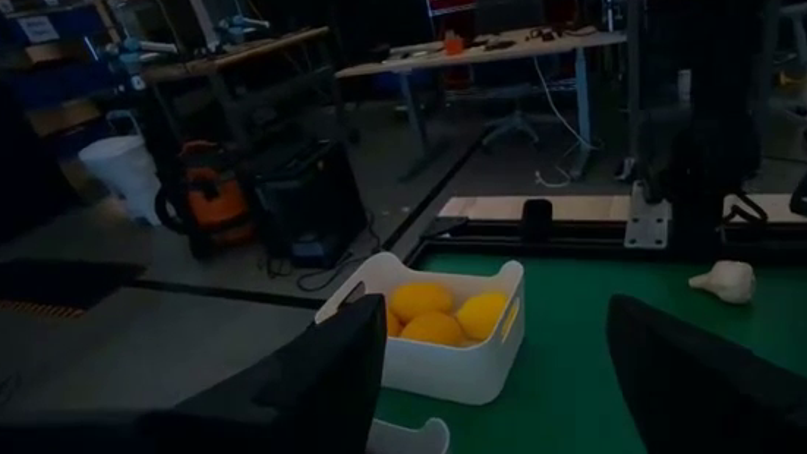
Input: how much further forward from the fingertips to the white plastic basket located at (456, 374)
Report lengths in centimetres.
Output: 26.7 cm more.
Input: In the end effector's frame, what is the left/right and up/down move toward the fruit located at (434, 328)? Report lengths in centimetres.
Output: Shift 3.9 cm left and 19.3 cm down.
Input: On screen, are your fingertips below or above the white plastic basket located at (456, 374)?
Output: The fingertips appear above the white plastic basket located at (456, 374) in the frame.
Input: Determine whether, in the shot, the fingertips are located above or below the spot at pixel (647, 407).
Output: The fingertips appear above the spot at pixel (647, 407) in the shot.
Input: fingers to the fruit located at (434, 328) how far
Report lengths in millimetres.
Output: Looks like 375 mm.
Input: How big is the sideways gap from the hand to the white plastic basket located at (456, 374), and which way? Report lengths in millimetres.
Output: I'd say 16 mm left.
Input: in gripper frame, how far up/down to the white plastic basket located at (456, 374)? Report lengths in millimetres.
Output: Move 209 mm down.
